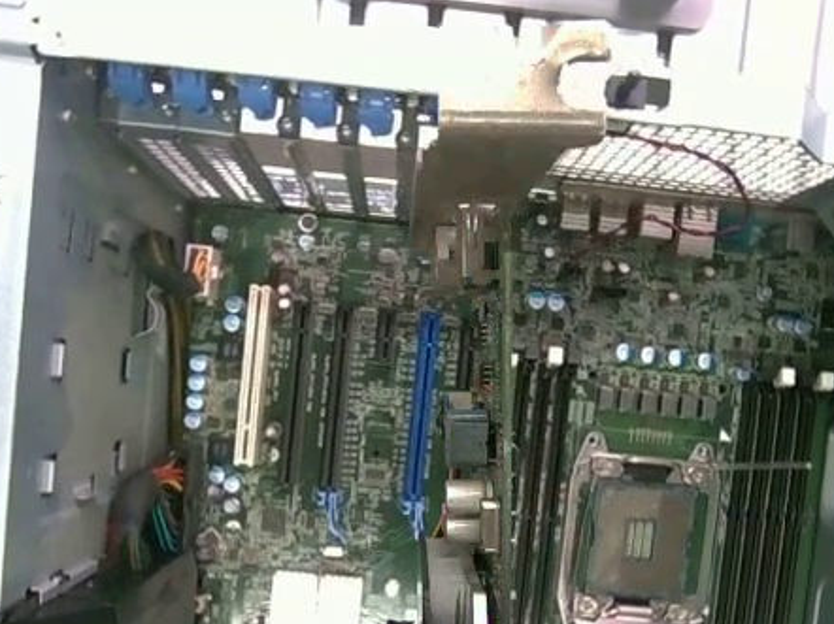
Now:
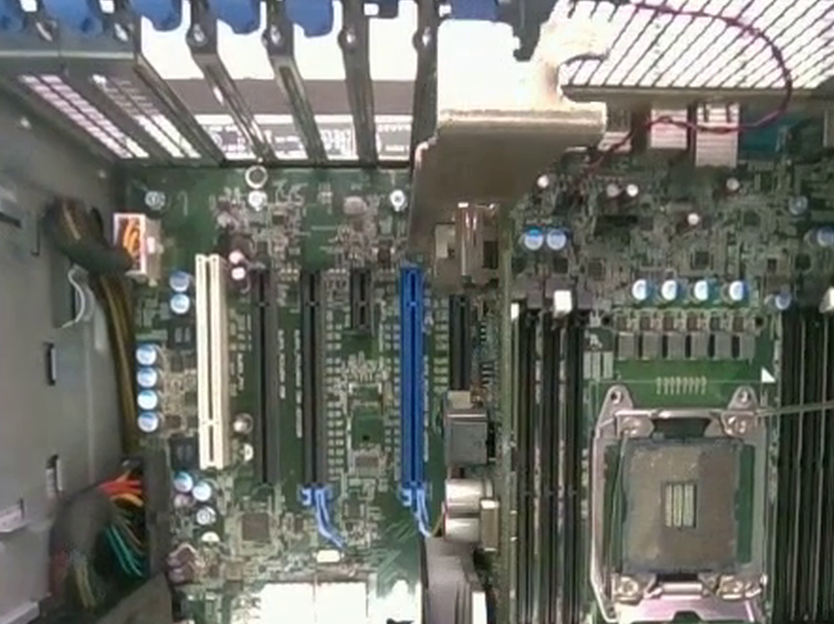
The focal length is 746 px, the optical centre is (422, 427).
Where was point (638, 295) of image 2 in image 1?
[621, 356]
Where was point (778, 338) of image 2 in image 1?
[737, 404]
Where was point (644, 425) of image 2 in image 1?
[615, 467]
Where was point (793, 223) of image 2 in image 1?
[759, 308]
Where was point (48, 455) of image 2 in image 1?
[114, 440]
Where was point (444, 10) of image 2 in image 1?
hidden
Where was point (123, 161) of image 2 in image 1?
[198, 199]
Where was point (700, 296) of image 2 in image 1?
[674, 363]
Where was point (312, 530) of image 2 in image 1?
[322, 528]
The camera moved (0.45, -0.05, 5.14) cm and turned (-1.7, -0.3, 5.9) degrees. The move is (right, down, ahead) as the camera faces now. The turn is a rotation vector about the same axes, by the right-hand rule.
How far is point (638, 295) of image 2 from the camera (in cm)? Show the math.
Match in image 1: (621, 356)
Lens distortion: small
Corrected for the turn = (621, 356) rotated by (1.7, 0.3, -5.9) degrees = (616, 313)
Disparity in x = 616 - 638 = -22 px
Pixels from centre = 616 - 422 = 194 px
Depth = (focal length × move right - pixels from centre × move ahead) / disparity = (746 × 0.45 - 194 × 5.14) / (-22) = (335.7 - 997.16) / (-22) = -661.46 / (-22) = 30.1 cm
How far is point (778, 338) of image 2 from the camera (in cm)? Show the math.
Match in image 1: (737, 404)
Lens distortion: small
Corrected for the turn = (737, 404) rotated by (1.7, 0.3, -5.9) degrees = (737, 349)
Disparity in x = 737 - 778 = -41 px
Pixels from centre = 737 - 422 = 315 px
Depth = (focal length × move right - pixels from centre × move ahead) / disparity = (746 × 0.45 - 315 × 5.14) / (-41) = (335.7 - 1619.1) / (-41) = -1283.4 / (-41) = 31.3 cm
